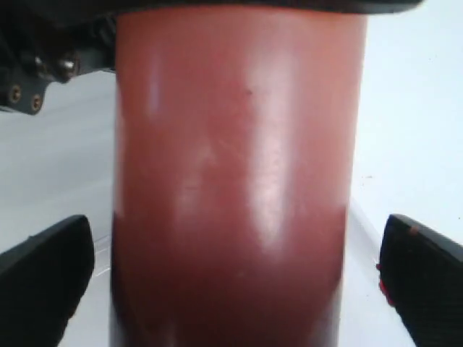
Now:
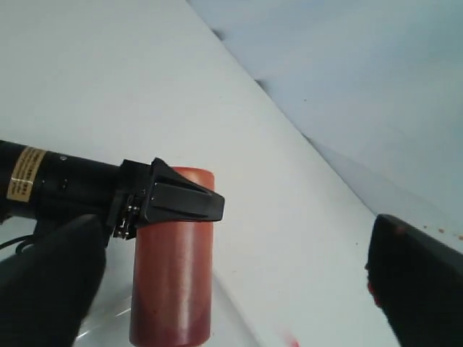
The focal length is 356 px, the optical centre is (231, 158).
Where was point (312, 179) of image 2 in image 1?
out of view
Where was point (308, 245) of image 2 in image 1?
out of view
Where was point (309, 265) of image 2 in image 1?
out of view
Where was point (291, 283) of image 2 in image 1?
out of view
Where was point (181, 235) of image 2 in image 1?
[239, 55]
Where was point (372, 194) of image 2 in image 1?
out of view
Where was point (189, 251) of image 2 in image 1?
[274, 126]
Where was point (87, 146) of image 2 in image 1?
out of view
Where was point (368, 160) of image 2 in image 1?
out of view
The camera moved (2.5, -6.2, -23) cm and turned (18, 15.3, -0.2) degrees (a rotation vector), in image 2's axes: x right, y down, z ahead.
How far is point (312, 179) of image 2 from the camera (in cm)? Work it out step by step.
Same point in image 1: out of view, so can't triangulate
Depth ≈ 67.3 cm
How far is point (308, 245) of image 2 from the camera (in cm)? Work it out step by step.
Same point in image 1: out of view, so can't triangulate
Depth ≈ 56.4 cm
